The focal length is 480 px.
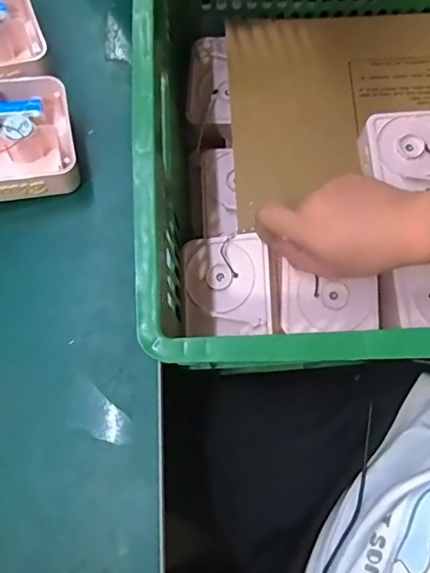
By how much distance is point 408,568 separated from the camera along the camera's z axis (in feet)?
1.205

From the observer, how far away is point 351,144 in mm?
569

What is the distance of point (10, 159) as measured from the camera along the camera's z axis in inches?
17.61

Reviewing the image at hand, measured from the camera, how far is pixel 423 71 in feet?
1.929

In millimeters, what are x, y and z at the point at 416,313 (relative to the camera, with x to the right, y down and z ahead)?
(204, 27, 482)

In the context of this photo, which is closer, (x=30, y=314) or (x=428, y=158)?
(x=30, y=314)

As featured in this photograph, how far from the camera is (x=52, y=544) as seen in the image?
37.9 cm

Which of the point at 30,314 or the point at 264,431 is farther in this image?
the point at 264,431

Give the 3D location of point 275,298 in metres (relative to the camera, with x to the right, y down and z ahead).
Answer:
(0.062, 0.013, 0.490)

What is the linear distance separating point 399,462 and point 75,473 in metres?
0.291

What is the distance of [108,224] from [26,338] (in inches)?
4.90

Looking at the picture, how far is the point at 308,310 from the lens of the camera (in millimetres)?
487

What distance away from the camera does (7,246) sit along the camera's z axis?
1.468ft

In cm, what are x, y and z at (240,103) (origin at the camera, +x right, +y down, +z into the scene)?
(3.0, -22.1, 58.1)

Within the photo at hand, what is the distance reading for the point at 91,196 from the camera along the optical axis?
45.8 cm

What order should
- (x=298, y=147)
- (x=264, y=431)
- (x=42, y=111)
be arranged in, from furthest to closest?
1. (x=298, y=147)
2. (x=264, y=431)
3. (x=42, y=111)

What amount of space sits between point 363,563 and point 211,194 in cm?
40.9

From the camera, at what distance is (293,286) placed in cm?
48.9

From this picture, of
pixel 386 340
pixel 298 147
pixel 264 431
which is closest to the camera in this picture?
pixel 386 340

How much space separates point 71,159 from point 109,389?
0.661 feet

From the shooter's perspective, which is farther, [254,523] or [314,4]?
[314,4]

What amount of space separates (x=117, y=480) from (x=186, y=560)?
167mm

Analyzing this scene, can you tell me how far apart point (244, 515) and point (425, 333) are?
0.919ft
